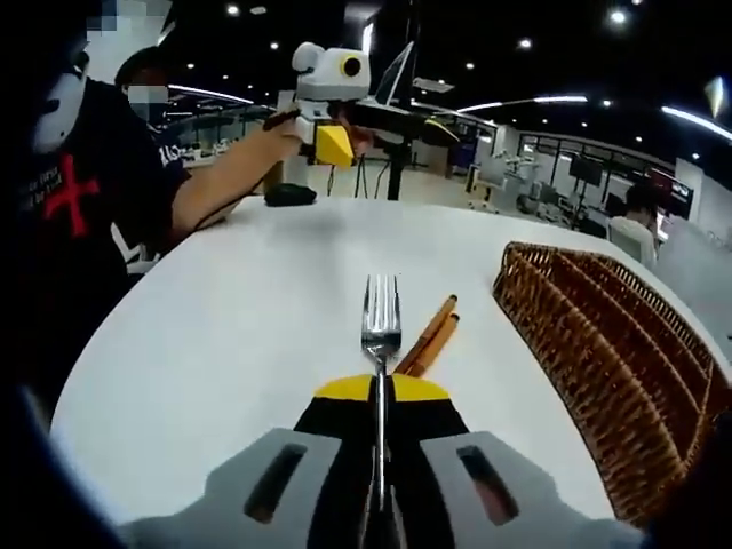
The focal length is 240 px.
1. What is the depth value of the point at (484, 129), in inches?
183.9 in.
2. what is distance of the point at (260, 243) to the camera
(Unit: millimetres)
265 mm.
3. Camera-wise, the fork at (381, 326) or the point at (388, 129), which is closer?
The fork at (381, 326).
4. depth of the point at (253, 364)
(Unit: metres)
0.122 m.
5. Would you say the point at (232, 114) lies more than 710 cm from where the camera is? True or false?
False.
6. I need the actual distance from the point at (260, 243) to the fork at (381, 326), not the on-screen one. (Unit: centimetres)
19.4 cm.
